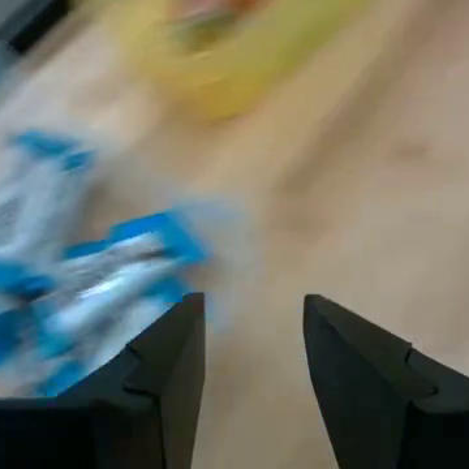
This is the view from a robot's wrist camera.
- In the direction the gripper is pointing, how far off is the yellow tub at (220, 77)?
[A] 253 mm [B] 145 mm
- [B]
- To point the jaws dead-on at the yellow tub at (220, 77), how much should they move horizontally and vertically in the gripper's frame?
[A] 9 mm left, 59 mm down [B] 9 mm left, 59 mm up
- [B]
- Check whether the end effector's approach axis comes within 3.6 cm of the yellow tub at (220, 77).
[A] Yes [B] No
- [B]
